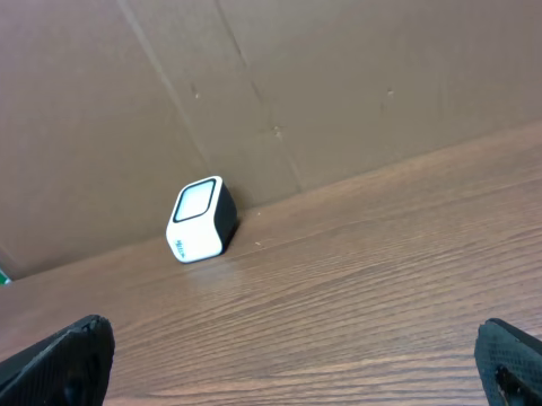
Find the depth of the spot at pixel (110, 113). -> It's 68.0 cm away.
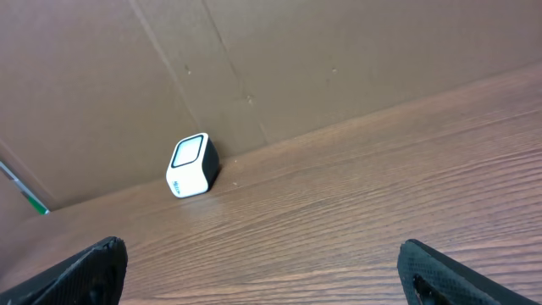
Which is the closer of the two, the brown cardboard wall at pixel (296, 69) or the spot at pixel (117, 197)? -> The nearer one is the brown cardboard wall at pixel (296, 69).
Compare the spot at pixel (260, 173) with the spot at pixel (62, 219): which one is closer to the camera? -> Going with the spot at pixel (260, 173).
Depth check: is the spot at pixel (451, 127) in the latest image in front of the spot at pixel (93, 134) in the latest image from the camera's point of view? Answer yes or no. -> Yes
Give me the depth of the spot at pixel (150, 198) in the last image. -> Roughly 65.5 cm.
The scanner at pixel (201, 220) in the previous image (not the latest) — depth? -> Maybe 57.0 cm.
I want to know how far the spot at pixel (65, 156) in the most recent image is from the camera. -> The camera is 80.6 cm from the spot at pixel (65, 156) in the most recent image.
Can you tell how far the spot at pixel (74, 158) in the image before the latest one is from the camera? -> Roughly 75.2 cm.
